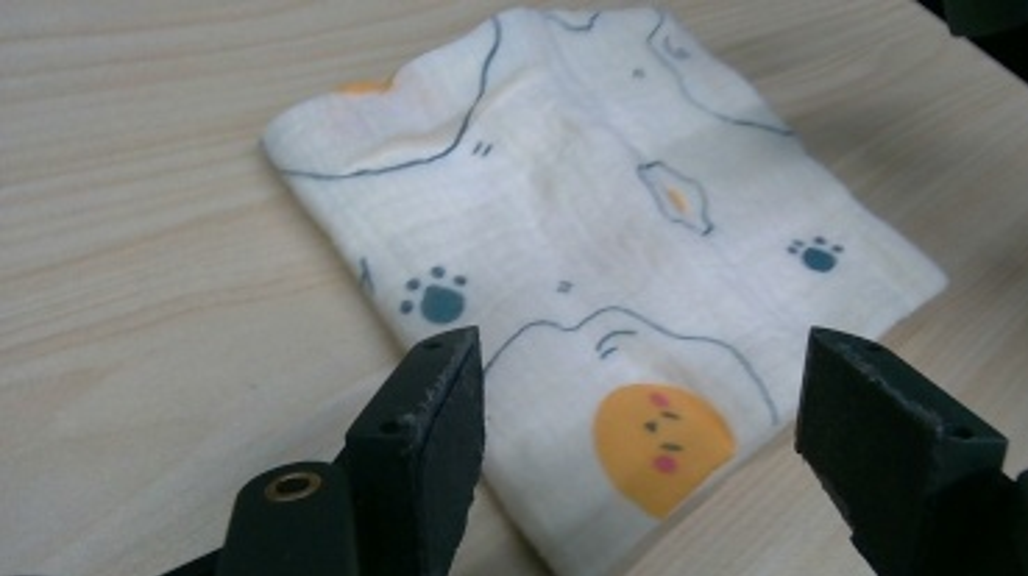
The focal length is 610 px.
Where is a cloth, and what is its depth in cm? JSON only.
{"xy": [564, 190], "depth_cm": 16.7}
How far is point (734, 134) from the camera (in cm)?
19.9
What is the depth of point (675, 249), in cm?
16.4
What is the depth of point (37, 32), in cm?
16.8
